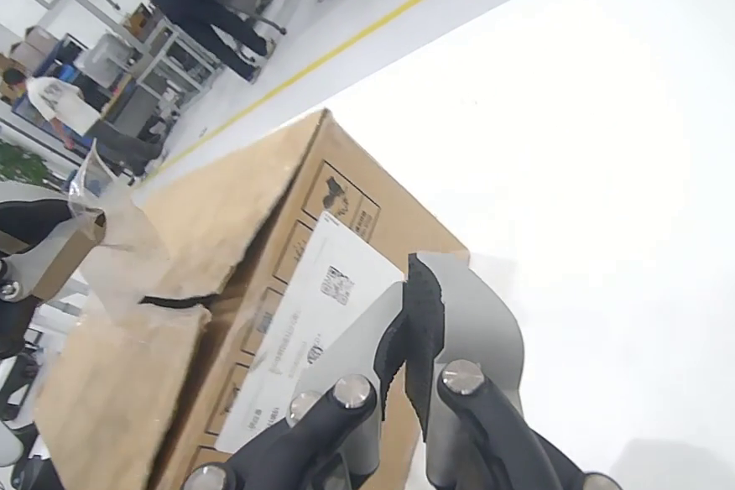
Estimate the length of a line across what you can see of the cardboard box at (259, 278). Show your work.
Physical span ≈ 25.7 cm
Edge pixels: (65, 485), (373, 159)
Span in the image = √((373 − 65)² + (485 − 159)²) = 448 px
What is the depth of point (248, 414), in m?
0.189
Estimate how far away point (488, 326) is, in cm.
9.7
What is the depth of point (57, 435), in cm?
26.1
